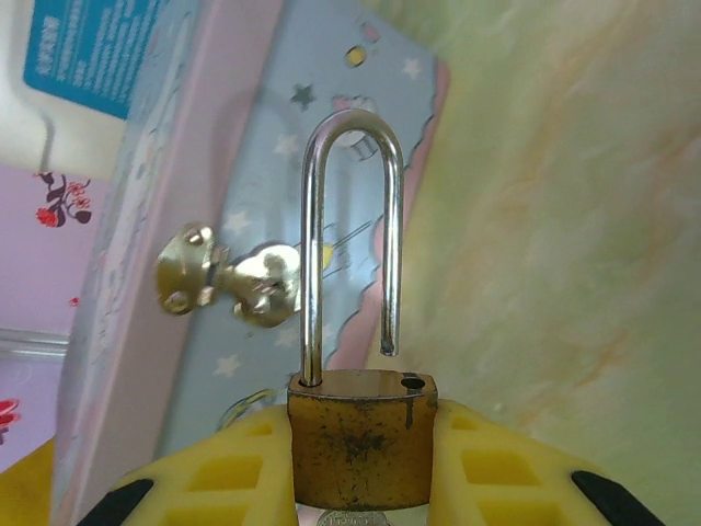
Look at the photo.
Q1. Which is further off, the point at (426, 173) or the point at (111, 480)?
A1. the point at (426, 173)

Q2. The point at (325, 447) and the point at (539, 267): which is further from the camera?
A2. the point at (539, 267)

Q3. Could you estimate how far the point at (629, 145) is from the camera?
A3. 8.8 cm

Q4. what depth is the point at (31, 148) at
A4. 20.6 cm

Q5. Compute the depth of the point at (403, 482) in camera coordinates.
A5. 7.8 cm

